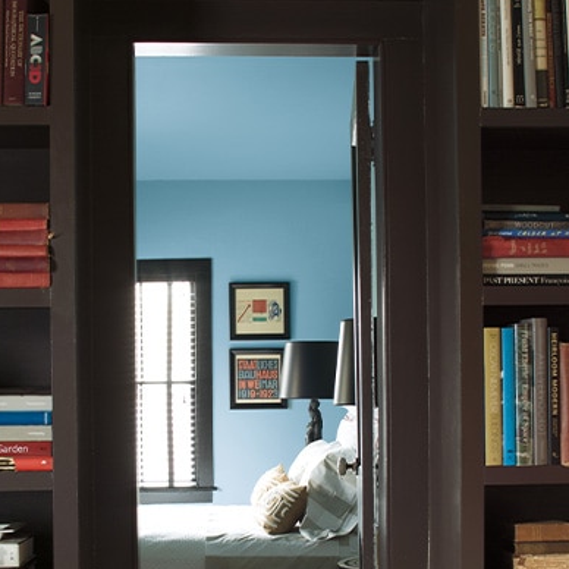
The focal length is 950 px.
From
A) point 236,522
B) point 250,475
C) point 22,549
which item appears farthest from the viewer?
point 250,475

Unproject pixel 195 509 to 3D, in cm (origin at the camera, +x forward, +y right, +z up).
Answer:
(477, -45, -115)

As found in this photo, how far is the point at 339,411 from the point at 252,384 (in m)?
0.61

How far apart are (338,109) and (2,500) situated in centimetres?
314

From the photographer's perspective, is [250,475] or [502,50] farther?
[250,475]

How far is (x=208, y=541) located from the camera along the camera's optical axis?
3961 mm

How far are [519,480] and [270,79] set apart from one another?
2794 mm

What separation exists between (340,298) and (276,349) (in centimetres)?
55

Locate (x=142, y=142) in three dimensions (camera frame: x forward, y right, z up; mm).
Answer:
(5419, -804, 801)

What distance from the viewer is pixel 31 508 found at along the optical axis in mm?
2157

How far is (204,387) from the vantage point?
6.38 meters

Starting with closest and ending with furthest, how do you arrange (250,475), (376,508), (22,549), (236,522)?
(22,549)
(376,508)
(236,522)
(250,475)

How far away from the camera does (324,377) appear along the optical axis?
16.6 ft

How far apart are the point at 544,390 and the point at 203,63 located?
2.63 meters

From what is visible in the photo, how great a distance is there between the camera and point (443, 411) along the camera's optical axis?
2.10 metres

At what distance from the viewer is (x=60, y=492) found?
186cm

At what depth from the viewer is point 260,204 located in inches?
253

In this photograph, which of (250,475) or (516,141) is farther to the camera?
(250,475)

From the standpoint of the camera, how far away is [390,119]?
2270mm

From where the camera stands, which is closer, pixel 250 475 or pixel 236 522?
pixel 236 522

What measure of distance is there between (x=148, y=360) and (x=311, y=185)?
161cm

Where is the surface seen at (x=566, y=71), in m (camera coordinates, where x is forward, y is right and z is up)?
(2.03, 0.58, 0.44)

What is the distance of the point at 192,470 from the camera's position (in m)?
6.35
